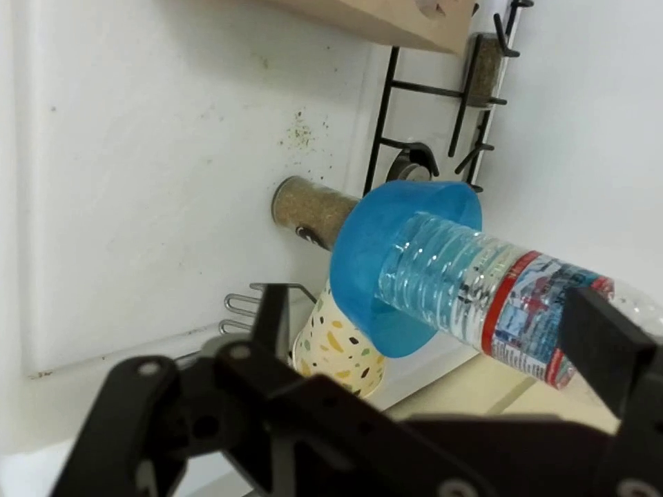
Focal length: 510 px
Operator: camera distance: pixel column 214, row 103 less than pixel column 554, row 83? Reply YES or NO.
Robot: YES
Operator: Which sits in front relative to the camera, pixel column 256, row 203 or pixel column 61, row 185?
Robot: pixel column 61, row 185
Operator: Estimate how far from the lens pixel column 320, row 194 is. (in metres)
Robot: 0.363
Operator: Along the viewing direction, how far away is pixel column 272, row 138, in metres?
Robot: 0.358
